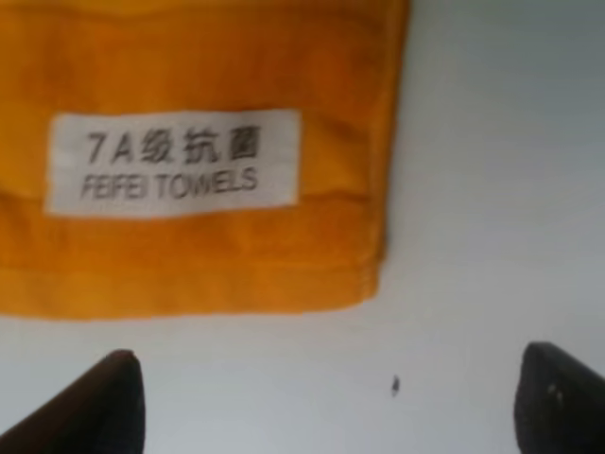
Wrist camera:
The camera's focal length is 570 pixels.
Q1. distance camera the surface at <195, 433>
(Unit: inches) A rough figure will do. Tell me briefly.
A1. From the viewpoint of this photo, the surface at <195, 433> is 8 inches away.

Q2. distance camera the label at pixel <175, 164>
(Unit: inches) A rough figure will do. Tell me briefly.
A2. From the viewpoint of this photo, the label at pixel <175, 164> is 7 inches away.

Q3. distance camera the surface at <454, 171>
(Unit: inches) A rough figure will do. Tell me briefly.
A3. From the viewpoint of this photo, the surface at <454, 171> is 8 inches away.

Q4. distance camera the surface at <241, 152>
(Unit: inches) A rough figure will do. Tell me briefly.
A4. From the viewpoint of this photo, the surface at <241, 152> is 7 inches away.

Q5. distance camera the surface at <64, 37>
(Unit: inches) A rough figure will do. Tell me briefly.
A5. From the viewpoint of this photo, the surface at <64, 37> is 7 inches away.

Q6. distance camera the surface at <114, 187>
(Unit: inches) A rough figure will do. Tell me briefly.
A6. From the viewpoint of this photo, the surface at <114, 187> is 7 inches away.

